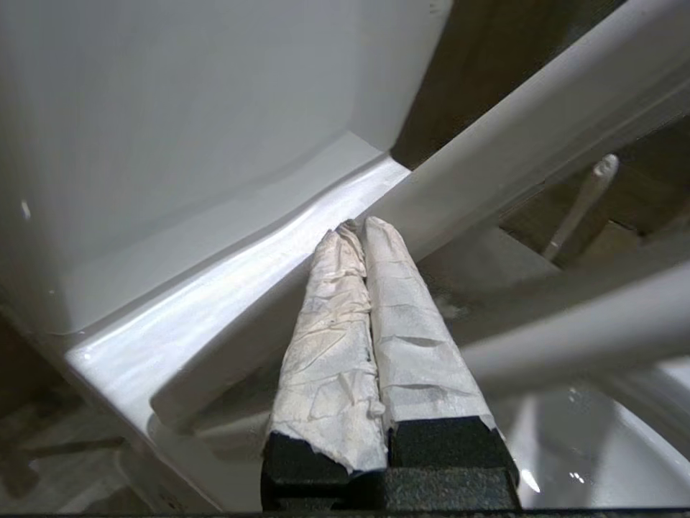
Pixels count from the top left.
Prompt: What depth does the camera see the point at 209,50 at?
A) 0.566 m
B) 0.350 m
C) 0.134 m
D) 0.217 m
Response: D

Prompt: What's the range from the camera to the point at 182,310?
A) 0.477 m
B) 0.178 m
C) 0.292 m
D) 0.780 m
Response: C

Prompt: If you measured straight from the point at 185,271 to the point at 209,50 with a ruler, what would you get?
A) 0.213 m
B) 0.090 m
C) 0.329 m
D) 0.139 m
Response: D

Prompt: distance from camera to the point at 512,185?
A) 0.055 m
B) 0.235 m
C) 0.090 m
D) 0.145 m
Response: D

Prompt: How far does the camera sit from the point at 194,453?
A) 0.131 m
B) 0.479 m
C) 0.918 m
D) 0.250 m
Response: D

